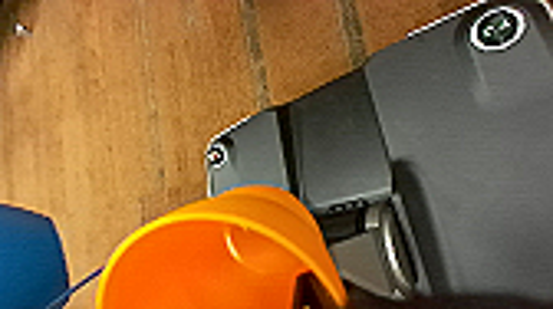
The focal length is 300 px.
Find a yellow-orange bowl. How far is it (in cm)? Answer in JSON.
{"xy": [218, 254], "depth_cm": 18.5}
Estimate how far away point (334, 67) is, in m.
0.846
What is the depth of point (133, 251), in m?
0.128
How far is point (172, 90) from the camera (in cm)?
124.1
